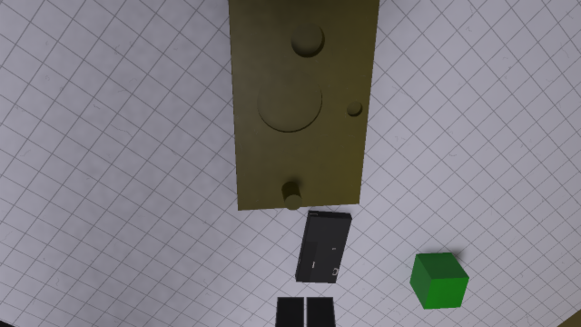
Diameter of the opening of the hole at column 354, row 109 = 1.4 centimetres
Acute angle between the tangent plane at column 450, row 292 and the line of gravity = 90°
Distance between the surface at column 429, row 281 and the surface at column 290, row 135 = 20.9 centimetres
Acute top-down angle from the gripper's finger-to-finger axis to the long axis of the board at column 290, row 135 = 88°
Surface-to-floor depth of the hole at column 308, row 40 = 1.2 centimetres
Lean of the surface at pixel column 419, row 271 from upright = 0°
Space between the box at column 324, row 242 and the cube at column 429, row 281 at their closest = 8.5 centimetres
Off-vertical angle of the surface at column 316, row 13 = 90°
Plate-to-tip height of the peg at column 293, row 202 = 2.4 centimetres
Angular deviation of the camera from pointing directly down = 27°
